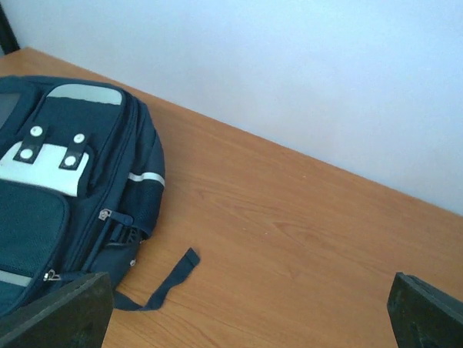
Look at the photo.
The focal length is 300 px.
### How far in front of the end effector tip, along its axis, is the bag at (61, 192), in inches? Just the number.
9.8

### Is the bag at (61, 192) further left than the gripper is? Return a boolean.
True

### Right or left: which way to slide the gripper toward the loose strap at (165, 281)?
left

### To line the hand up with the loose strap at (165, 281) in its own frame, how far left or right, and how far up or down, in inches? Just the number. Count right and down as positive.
(-4.5, 8.7)

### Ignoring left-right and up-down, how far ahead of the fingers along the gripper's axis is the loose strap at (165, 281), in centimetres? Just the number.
23.3

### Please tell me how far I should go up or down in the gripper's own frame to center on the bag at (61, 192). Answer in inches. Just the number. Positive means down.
3.8

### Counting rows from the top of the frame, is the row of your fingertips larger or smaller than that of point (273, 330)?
Smaller

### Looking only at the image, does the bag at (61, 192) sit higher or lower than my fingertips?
Higher

